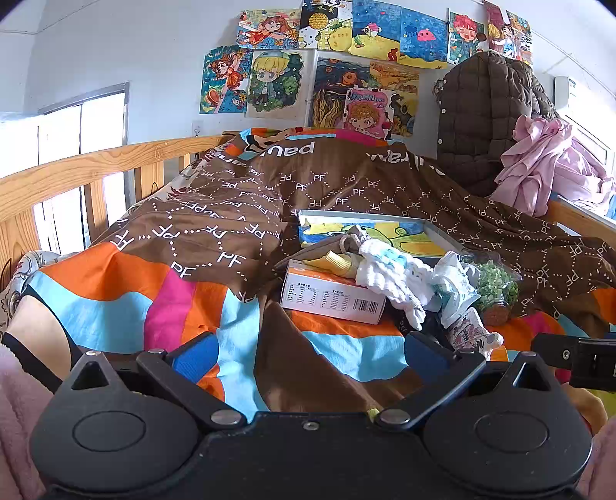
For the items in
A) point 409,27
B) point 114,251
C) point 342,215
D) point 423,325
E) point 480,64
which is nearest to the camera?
point 114,251

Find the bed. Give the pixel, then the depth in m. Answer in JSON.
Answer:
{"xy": [127, 292], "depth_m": 0.248}

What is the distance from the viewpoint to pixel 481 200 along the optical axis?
0.748 meters

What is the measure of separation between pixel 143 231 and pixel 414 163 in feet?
2.811

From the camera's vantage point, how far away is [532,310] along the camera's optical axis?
389 millimetres

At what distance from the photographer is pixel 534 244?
1.715 feet

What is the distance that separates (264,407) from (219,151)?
0.976m

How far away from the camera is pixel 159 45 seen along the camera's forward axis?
1.040m

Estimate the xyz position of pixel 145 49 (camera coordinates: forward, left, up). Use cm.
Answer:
(104.0, 91.6, 119.1)

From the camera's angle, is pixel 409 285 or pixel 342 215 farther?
pixel 342 215

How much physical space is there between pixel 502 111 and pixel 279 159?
2.719 ft

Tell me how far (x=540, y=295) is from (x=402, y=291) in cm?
33.5

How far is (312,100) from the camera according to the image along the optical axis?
3.999ft

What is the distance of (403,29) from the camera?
3.369 ft

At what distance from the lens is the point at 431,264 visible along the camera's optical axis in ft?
1.641

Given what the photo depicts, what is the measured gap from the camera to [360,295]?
0.348 metres

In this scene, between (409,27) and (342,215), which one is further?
(409,27)

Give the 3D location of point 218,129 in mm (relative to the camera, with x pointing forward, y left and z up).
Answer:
(1276, 470, 684)
